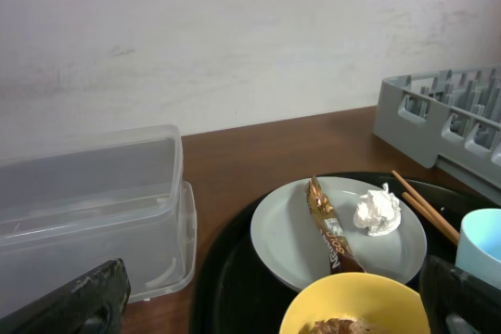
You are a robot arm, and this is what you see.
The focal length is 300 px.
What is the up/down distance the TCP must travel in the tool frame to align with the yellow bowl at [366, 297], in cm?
Down: 13 cm.
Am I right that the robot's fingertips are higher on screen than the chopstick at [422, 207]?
No.
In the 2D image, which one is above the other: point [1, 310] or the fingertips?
The fingertips.
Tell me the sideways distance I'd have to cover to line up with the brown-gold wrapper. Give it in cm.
Right: 6 cm.
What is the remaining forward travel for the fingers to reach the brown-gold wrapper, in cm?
14 cm.
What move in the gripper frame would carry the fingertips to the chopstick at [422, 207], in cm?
Right: 18 cm, down: 13 cm and forward: 24 cm.
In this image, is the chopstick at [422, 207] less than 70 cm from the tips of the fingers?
Yes.
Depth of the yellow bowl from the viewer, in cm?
24 cm.
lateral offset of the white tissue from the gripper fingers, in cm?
Right: 11 cm.
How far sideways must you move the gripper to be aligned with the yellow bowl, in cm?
Right: 7 cm.
